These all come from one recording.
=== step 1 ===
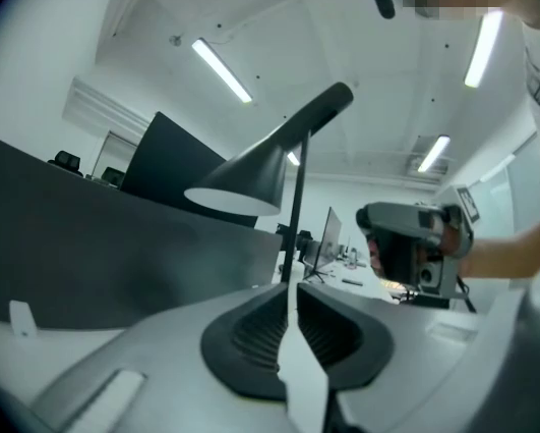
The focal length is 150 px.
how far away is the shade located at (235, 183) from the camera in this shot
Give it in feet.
The camera is 0.6 ft from the shade located at (235, 183).
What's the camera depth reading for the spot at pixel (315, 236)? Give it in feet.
Somewhere near 13.9 ft.
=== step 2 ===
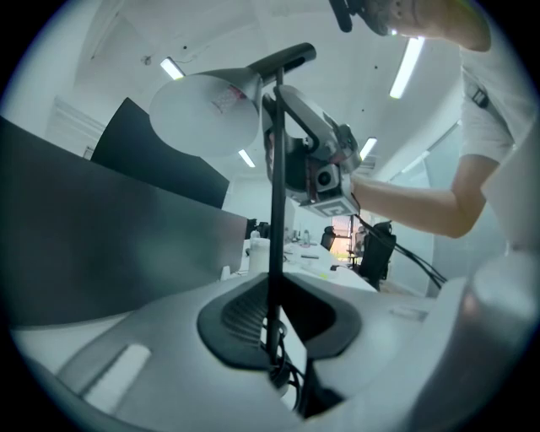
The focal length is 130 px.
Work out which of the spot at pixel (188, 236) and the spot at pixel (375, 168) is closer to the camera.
It looks like the spot at pixel (188, 236) is nearer.
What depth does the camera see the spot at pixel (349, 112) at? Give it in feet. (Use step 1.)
Approximately 7.9 ft.
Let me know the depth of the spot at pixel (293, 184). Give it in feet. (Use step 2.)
0.5 ft, roughly.
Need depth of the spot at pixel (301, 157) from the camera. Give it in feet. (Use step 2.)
Somewhere near 0.5 ft.
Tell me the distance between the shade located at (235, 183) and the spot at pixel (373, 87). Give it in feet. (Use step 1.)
Close to 10.7 ft.
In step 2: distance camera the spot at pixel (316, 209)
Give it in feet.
Close to 0.6 ft.
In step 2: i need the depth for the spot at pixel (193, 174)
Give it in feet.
The depth is 1.6 ft.
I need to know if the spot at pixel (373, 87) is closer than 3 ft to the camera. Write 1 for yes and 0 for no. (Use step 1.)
0
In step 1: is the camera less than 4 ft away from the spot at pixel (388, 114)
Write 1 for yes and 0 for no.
0
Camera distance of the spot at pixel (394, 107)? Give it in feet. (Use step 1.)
6.5 ft or so.
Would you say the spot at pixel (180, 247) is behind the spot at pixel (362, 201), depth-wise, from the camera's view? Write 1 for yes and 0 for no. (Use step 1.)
0
